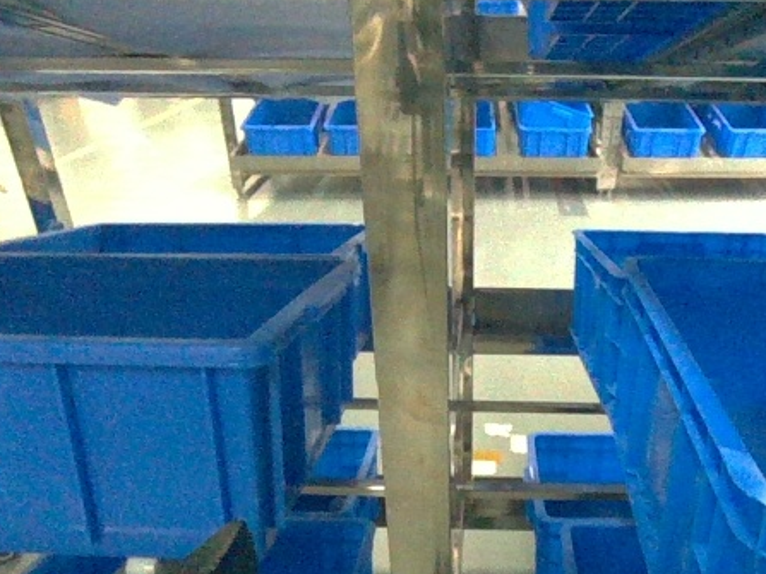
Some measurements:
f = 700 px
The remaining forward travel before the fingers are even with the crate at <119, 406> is 32 cm.
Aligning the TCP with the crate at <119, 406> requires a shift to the left.
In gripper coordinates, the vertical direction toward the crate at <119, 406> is down.
